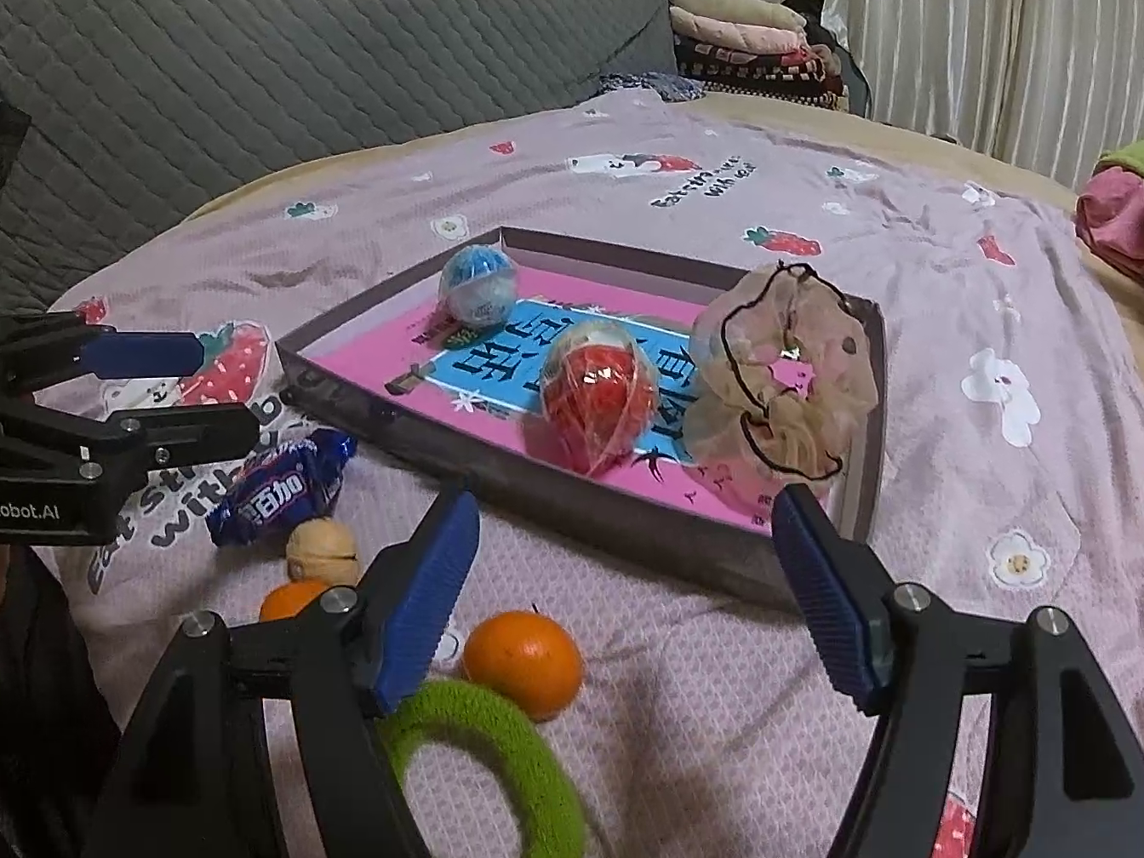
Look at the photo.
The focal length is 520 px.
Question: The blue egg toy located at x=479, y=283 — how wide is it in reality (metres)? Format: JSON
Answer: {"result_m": 0.047}

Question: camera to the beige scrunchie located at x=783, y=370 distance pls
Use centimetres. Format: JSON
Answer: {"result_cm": 23.4}

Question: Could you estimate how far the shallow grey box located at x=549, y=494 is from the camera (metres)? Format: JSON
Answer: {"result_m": 0.190}

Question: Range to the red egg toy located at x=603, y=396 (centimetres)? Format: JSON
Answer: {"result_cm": 20.5}

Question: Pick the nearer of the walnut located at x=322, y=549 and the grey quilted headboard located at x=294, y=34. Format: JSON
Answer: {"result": "walnut"}

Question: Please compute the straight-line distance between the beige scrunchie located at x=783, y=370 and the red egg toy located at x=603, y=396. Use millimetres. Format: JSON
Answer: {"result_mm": 87}

